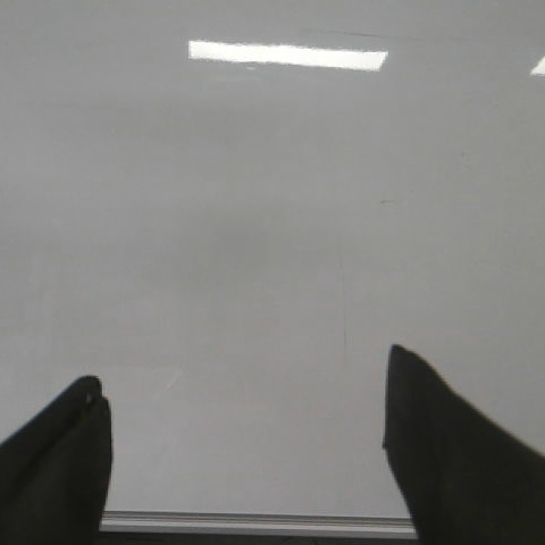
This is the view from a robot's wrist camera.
The side offset from the fingertips to the rail at (256, 523) works out to 0.7 centimeters to the right.
To be aimed dead at the rail at (256, 523), I should move in my camera view down.
The forward offset of the rail at (256, 523) from the gripper's fingertips along the tool axis is 22.9 centimeters.
Counting only the direction the gripper points, the whiteboard at (244, 204) is ahead of the jaw tips by 24.7 centimeters.
